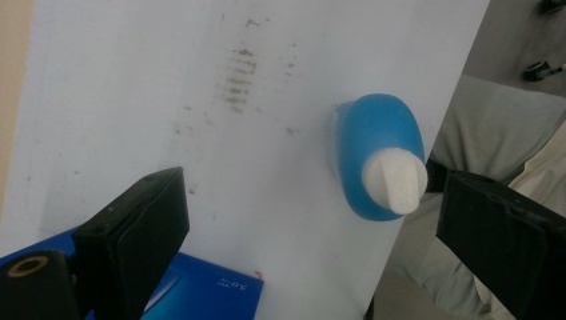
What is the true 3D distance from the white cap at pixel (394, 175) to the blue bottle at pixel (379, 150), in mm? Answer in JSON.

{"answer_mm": 22}

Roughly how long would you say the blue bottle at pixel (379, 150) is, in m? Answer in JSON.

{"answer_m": 0.081}

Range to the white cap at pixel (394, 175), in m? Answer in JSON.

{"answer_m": 0.148}

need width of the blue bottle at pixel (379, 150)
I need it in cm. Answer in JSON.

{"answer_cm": 5.2}

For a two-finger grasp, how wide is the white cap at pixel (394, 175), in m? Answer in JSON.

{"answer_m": 0.033}

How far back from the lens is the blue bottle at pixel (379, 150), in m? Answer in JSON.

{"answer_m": 0.166}

